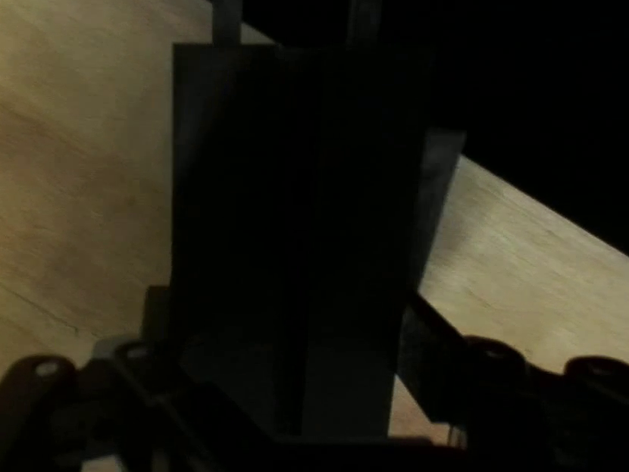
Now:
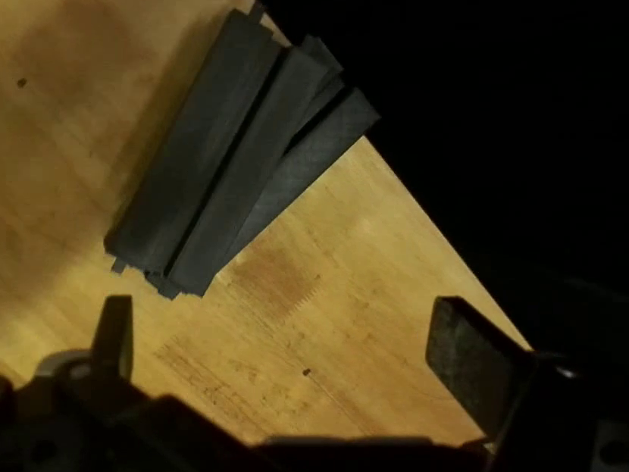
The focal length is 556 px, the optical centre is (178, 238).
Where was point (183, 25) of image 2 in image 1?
[156, 108]
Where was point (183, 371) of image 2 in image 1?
out of view
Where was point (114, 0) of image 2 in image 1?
[45, 106]
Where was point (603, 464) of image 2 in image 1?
on the gripper
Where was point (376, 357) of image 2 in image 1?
out of view
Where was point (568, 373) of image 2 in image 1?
on the gripper
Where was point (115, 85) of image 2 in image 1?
[83, 227]
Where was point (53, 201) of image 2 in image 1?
hidden
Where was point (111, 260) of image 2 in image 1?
hidden
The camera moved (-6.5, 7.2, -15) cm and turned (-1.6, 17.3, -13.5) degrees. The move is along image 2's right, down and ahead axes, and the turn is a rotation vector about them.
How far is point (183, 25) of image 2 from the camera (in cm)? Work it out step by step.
Match in image 1: (156, 108)
Lens distortion: small
Corrected for the turn = (156, 108) rotated by (1.6, -17.3, 13.5) degrees = (17, 62)
Parallax in x = 17 - 183 = -166 px
Pixels from centre = 17 - 178 = -161 px
Depth = (focal length * move right - pixels from centre * move ahead) / parallax = (556 * (-6.5) - (-161) * (-15)) / (-166) = (-3614 - 2415) / (-166) = -6029 / (-166) = 36.3 cm
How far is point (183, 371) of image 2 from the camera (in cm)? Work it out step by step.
Match in image 1: out of view, so can't triangulate
Depth ~ 42.1 cm
